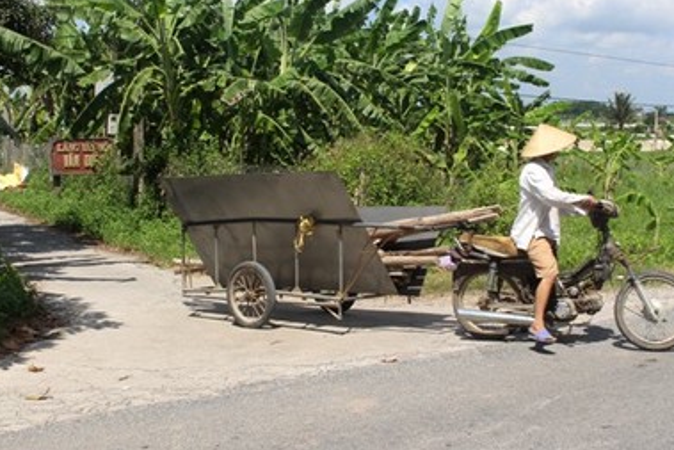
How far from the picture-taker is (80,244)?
54.4 ft

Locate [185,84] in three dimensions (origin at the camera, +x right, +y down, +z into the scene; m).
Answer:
(-2.51, -2.34, 17.01)

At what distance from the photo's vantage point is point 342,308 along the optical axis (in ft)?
29.7

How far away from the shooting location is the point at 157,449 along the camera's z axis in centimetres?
558

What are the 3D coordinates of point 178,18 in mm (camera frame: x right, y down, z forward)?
(-2515, -3283, 16202)

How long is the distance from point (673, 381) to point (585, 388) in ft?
2.18

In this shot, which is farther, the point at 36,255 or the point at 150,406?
the point at 36,255

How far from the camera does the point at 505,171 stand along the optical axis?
653 inches

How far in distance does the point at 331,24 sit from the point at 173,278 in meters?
6.67

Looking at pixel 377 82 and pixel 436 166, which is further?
pixel 377 82

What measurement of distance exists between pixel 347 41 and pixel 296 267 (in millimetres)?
10609

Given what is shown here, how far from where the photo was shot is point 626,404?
246 inches

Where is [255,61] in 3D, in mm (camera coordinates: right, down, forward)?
(-1386, -2777, 17248)

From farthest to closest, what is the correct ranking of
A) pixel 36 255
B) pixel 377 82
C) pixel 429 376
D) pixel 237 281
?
1. pixel 377 82
2. pixel 36 255
3. pixel 237 281
4. pixel 429 376

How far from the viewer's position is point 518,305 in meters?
8.28

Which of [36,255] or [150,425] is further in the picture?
[36,255]

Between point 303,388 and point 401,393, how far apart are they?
2.24 feet

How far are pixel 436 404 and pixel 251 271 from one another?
3.25m

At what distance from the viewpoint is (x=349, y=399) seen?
6.56m

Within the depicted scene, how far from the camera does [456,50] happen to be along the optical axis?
19380mm

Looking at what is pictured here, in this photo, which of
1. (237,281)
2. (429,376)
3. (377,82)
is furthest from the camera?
(377,82)

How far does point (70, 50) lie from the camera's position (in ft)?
53.9

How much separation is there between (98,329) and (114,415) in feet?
9.84
